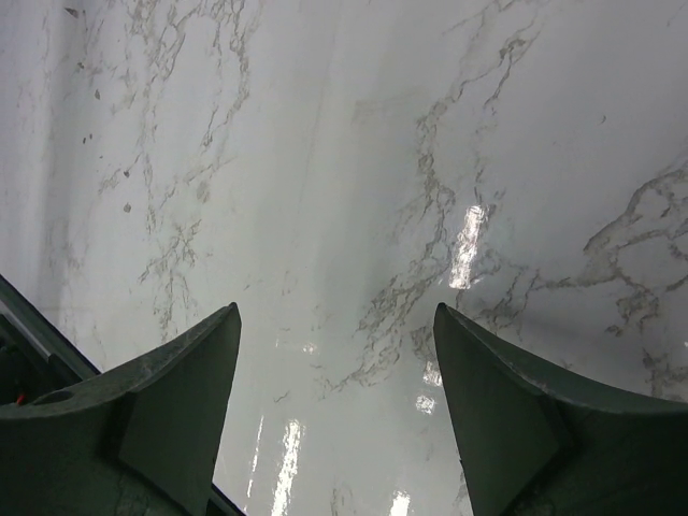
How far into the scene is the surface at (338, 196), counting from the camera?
19.2 cm
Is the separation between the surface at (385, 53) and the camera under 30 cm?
Yes
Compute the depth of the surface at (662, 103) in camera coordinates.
12.1 cm
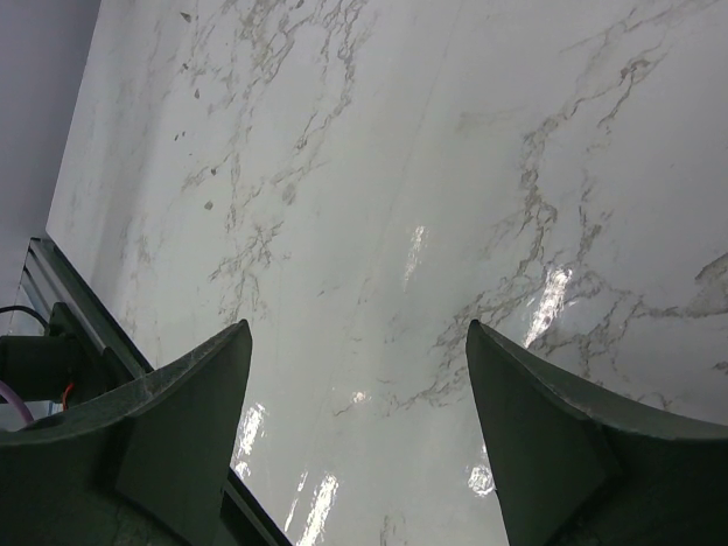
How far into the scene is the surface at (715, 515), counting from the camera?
5.0 cm
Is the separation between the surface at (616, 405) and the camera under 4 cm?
No
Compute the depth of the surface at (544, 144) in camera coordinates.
17.2 cm
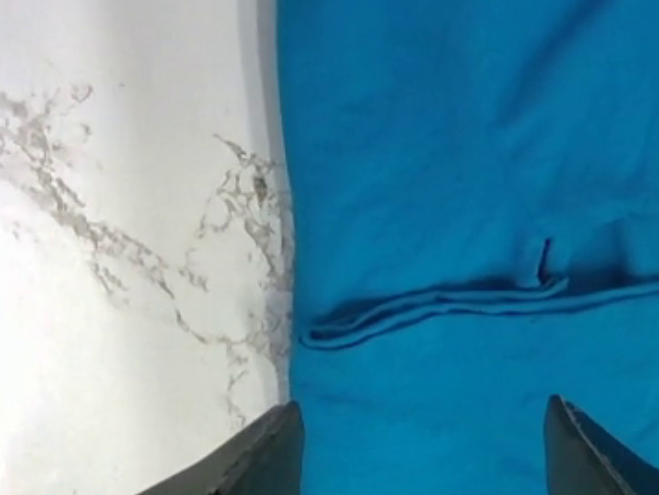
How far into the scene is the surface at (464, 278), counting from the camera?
29.2 cm
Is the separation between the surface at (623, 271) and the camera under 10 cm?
No
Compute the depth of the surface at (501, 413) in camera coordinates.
32.0 cm
